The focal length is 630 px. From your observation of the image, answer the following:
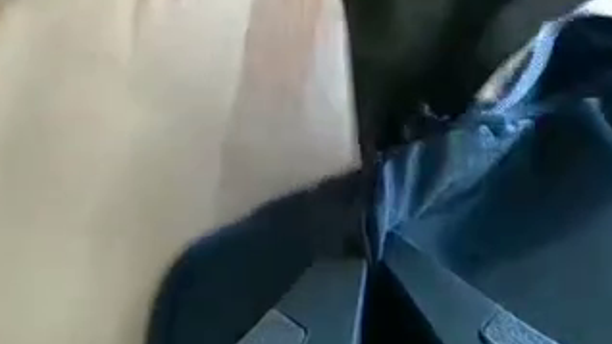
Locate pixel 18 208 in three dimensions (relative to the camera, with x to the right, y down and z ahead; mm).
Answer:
(-85, 11, 185)

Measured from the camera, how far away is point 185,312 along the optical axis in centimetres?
19.0

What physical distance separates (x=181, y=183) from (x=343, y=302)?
0.143 metres

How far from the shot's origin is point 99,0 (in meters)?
0.221

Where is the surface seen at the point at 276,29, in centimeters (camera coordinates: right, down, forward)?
(-1.2, -5.8, 25.2)

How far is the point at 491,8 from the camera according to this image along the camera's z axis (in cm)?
14.7

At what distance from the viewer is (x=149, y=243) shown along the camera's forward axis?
7.83 inches

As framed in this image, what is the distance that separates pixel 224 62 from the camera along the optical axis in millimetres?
236

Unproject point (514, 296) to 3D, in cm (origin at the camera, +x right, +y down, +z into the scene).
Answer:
(6.5, 3.9, 19.3)

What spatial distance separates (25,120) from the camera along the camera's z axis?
19.5 centimetres

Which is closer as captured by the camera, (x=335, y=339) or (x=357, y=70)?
(x=335, y=339)

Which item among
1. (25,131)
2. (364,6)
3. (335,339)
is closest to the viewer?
(335,339)

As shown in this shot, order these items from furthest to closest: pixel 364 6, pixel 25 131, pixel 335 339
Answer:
pixel 25 131, pixel 364 6, pixel 335 339

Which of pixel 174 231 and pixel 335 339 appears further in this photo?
pixel 174 231

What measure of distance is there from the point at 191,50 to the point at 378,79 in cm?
9.7

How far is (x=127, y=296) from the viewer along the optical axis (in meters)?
0.190

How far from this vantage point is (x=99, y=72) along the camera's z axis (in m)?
0.212

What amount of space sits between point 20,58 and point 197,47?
0.062 m

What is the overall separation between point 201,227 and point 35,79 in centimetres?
7.2

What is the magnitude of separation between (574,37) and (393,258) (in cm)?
16.7

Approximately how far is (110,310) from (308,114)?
0.344 ft

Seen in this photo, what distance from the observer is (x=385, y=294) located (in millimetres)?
89
